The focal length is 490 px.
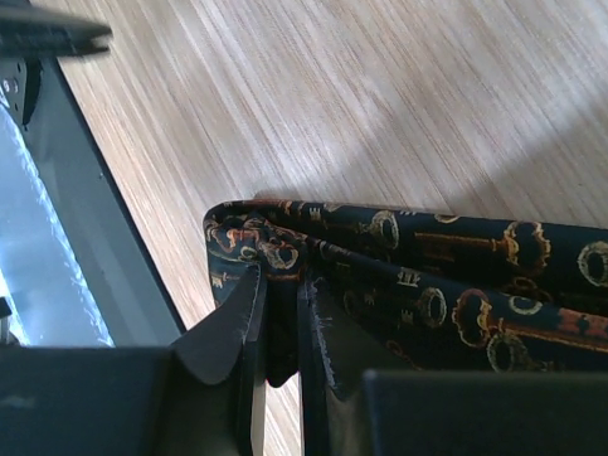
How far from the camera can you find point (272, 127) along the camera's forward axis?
0.151 meters

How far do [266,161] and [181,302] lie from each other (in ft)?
0.364

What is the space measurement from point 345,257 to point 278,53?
0.201 ft

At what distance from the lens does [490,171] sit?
0.339 feet

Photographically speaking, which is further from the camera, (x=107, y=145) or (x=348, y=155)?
(x=107, y=145)

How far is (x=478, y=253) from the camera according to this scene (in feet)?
0.339

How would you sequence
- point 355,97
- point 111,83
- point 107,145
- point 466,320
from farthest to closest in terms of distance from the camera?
point 107,145, point 111,83, point 355,97, point 466,320

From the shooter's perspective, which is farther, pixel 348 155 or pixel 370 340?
pixel 348 155

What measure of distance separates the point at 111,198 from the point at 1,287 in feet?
1.706

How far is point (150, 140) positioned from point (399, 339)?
0.150 metres

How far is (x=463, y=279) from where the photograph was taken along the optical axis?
0.108m

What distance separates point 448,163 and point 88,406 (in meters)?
0.094

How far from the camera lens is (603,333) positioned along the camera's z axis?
0.272ft

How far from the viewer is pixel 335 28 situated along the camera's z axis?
4.80 inches

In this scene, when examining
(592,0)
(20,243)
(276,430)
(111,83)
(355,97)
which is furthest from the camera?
(20,243)

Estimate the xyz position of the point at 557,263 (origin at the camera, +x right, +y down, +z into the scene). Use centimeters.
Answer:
(4.7, 0.7, 9.2)

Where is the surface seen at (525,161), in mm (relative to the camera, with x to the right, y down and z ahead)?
(43, -13, 97)

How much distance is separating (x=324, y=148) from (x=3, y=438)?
0.115 m

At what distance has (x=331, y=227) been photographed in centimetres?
13.6

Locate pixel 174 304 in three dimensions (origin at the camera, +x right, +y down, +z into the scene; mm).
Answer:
(-67, 39, 253)

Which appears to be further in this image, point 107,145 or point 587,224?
point 107,145

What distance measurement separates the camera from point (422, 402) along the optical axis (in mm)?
32

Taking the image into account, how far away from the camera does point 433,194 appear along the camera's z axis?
0.378 feet
